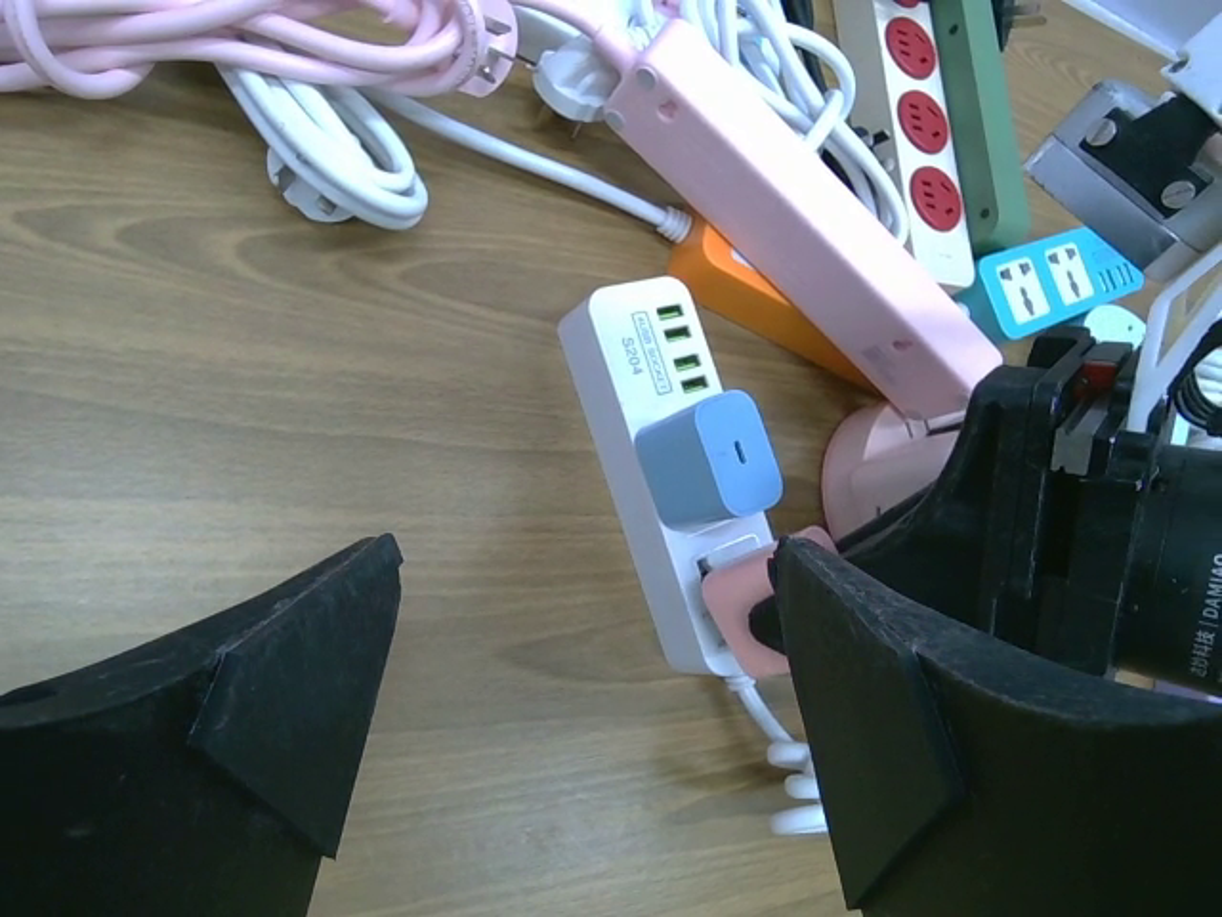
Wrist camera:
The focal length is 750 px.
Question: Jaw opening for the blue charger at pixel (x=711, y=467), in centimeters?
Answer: Roughly 4.7 centimeters.

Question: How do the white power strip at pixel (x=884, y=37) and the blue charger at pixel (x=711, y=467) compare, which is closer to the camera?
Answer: It looks like the blue charger is nearer.

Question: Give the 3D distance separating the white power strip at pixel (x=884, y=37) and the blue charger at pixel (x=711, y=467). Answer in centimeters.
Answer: Estimated: 29.9 centimeters.

